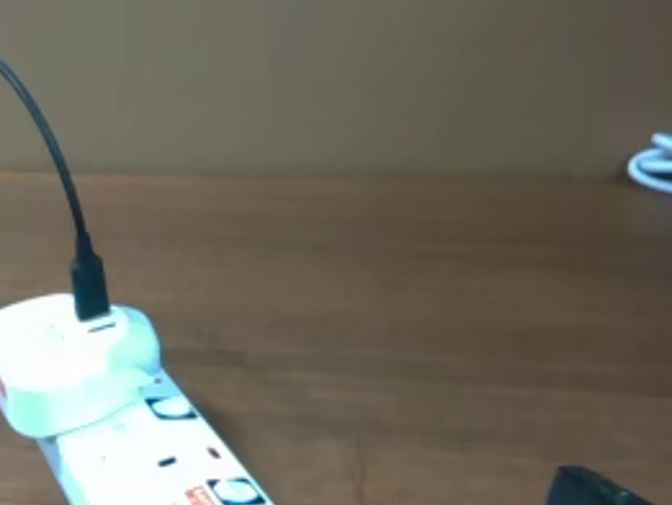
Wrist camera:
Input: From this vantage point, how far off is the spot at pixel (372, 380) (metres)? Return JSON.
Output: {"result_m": 0.431}
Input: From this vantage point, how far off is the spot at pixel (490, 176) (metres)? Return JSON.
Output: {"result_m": 0.667}
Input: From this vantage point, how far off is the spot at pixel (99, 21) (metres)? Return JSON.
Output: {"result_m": 0.572}
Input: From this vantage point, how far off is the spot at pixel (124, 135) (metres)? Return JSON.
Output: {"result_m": 0.617}
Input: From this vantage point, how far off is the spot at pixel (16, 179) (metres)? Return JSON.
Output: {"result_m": 0.597}
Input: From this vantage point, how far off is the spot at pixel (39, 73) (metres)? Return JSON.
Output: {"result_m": 0.583}
